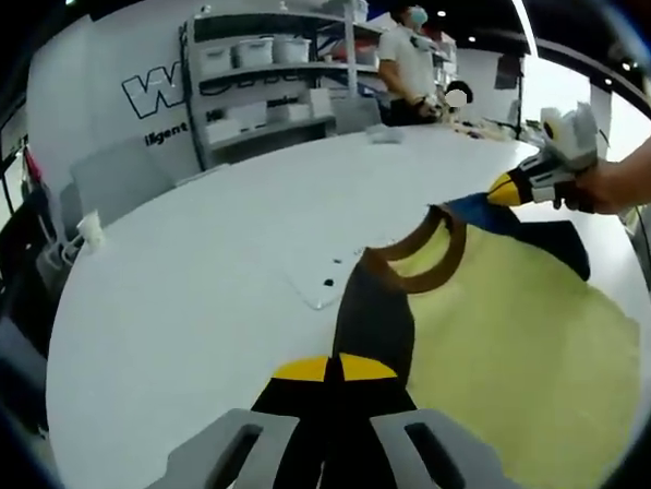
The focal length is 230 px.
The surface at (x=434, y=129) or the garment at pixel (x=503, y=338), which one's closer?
garment at pixel (x=503, y=338)

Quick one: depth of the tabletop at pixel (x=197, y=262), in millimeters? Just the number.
278

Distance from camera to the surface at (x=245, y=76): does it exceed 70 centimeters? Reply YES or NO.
YES

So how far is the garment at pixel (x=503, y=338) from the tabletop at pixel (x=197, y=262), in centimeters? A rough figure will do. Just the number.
36

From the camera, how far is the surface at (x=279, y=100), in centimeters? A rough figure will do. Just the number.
215

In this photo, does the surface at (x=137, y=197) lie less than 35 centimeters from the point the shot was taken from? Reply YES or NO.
NO

